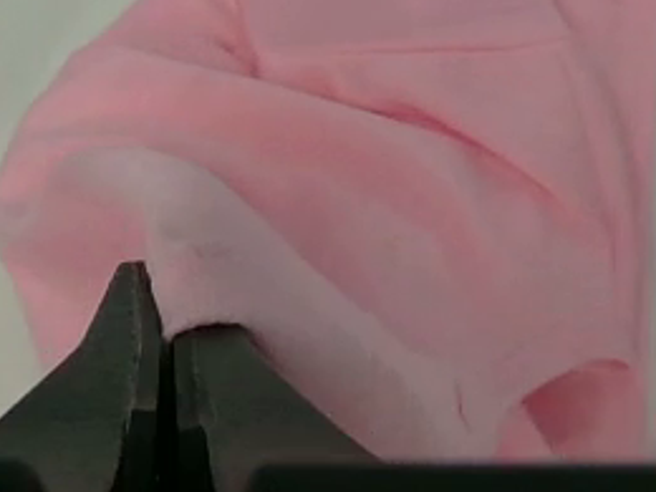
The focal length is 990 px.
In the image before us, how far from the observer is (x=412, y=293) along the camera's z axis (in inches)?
15.65

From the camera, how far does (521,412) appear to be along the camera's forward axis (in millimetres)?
378

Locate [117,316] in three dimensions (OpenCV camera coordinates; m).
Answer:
(-0.026, 0.009, 0.121)

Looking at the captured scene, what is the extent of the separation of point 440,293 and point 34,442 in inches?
12.65

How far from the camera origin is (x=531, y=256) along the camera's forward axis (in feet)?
1.315

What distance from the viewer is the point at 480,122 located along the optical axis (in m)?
0.421

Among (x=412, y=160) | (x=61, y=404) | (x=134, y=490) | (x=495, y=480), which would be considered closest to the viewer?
(x=495, y=480)

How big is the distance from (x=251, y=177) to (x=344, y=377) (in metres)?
0.301

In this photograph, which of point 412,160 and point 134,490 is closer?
point 134,490

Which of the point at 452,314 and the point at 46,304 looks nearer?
the point at 452,314

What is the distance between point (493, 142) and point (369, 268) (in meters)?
0.074

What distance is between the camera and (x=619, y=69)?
43.8 cm

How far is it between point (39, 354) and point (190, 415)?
372 millimetres

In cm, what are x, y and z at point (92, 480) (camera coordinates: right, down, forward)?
(-1.8, 1.7, 7.3)

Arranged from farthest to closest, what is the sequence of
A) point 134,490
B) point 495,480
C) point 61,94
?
point 61,94, point 134,490, point 495,480

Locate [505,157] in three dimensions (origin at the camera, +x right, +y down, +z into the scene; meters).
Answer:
(0.071, -0.036, 0.414)

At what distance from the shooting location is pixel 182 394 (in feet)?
0.320

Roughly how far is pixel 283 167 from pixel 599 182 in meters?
0.127

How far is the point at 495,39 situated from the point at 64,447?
38.3 cm

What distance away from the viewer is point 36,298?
443 mm

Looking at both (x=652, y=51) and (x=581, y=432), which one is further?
(x=652, y=51)

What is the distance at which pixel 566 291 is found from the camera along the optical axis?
0.395 m

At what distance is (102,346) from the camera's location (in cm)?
11.0
